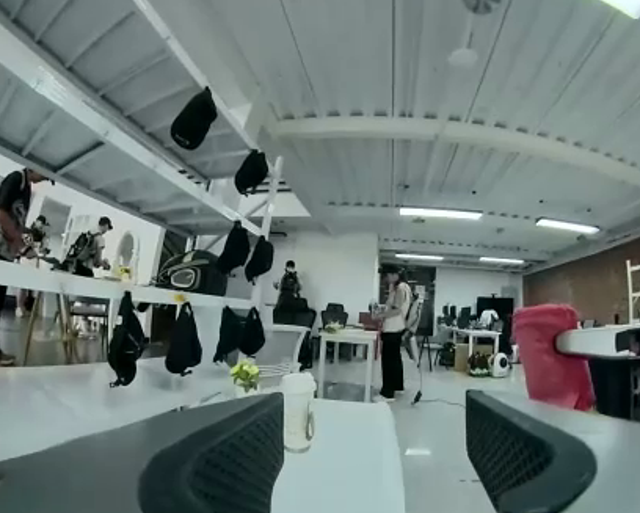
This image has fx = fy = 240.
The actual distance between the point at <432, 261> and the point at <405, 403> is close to 3.42 metres.
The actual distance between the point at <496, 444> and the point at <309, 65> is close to 2.40 metres.
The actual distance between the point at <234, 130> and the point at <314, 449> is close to 1.39 metres.
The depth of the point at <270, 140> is 2.56 metres.
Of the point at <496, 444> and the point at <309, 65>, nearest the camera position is the point at <496, 444>.
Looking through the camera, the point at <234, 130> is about 1.18 metres away.
